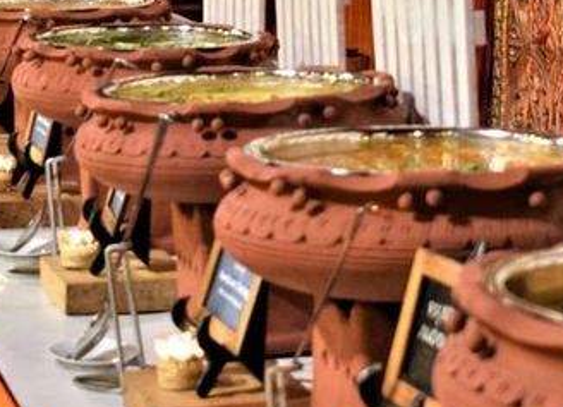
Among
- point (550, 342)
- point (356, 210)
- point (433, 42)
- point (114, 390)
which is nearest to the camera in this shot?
point (550, 342)

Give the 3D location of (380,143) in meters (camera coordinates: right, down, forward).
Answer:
(0.11, -0.06, 1.98)

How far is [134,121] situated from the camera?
215cm

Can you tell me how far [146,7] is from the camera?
3.53 m

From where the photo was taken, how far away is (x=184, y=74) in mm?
2500

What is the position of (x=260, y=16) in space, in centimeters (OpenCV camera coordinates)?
(-5, -44, 434)

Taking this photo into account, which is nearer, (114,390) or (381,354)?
(381,354)

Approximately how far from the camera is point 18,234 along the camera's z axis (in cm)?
291

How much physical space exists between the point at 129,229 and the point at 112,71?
1.36ft

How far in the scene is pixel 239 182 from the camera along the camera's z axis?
1819mm

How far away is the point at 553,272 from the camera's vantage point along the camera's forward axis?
1330mm

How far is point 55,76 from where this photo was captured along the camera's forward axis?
2656 mm

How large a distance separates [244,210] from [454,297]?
39cm

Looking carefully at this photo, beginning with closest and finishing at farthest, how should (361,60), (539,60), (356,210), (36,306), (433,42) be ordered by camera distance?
(356,210)
(36,306)
(433,42)
(539,60)
(361,60)

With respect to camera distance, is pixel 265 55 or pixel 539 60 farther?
pixel 539 60

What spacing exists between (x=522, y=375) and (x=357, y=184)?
0.48 meters

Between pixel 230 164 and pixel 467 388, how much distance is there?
62cm

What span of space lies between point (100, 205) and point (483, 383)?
1.29m

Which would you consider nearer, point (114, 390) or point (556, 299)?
point (556, 299)

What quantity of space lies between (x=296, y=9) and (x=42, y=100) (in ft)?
4.15

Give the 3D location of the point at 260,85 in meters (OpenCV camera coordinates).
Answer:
(-0.03, -0.16, 2.48)

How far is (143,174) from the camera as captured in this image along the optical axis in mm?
2092

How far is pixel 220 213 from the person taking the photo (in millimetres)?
1752
